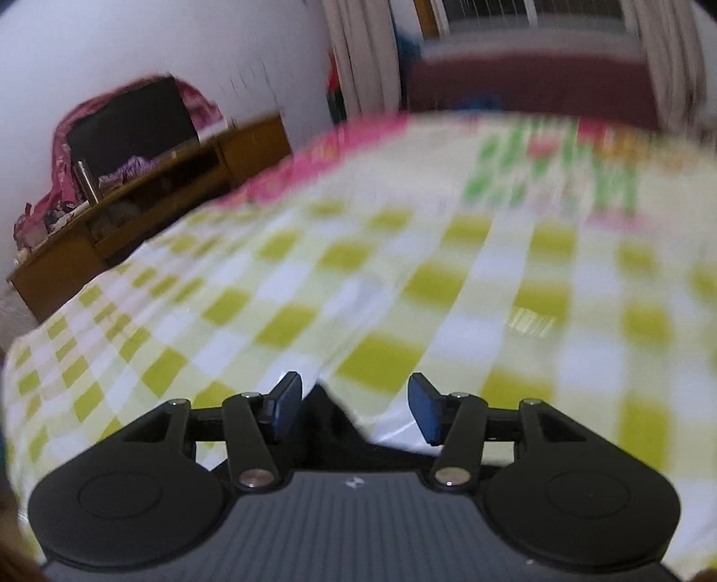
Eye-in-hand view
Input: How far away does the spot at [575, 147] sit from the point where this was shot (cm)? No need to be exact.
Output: 54cm
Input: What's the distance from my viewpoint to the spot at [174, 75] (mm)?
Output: 1216mm
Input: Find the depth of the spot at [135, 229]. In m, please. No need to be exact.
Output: 0.98m
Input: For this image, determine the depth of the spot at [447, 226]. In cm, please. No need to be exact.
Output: 39cm
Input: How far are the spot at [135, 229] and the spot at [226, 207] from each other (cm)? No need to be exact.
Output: 55cm
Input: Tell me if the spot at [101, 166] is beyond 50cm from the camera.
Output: yes
